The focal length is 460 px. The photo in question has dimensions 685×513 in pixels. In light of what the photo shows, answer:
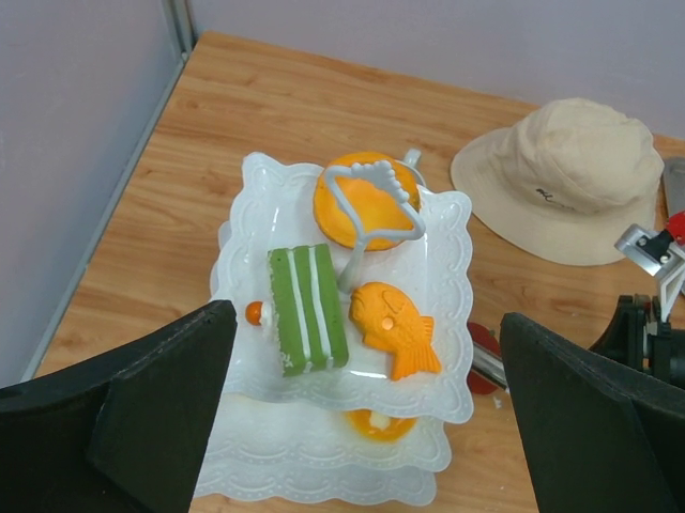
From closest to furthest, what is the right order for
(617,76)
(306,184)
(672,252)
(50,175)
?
(306,184) → (672,252) → (50,175) → (617,76)

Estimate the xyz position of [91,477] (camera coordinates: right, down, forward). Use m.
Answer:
(-0.041, 0.036, 0.076)

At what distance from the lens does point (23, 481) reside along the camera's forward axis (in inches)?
2.46

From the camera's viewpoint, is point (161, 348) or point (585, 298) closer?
point (161, 348)

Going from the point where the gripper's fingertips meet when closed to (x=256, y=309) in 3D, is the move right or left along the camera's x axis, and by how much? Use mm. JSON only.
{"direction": "left", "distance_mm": 53}

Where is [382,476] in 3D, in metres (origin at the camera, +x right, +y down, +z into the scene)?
(0.039, 0.215, 0.445)

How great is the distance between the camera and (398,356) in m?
0.249

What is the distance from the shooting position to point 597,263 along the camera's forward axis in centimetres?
59.2

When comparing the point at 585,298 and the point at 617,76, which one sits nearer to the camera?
the point at 585,298

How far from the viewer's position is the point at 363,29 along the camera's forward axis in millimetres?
664

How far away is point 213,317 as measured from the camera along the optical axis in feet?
0.433

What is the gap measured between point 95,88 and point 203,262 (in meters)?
0.236

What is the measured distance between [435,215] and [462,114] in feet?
1.504

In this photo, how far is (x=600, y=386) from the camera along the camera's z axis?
82 millimetres

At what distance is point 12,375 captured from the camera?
500 mm

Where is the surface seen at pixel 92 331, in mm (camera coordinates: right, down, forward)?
(-264, 80, 501)

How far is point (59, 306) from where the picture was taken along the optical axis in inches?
21.62

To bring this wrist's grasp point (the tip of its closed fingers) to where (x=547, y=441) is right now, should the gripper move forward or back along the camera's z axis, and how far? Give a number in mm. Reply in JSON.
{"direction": "back", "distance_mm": 43}

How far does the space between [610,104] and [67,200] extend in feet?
2.487

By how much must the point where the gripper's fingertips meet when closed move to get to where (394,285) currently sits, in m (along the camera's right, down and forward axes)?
(0.023, -0.003, 0.125)

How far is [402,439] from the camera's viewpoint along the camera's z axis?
1.142ft

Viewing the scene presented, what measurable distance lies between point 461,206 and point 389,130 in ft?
1.309

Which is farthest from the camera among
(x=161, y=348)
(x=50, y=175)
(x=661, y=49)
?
(x=661, y=49)

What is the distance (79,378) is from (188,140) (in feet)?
1.928

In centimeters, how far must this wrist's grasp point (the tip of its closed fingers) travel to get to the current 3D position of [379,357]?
11.1

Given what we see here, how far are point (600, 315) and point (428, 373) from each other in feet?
1.367
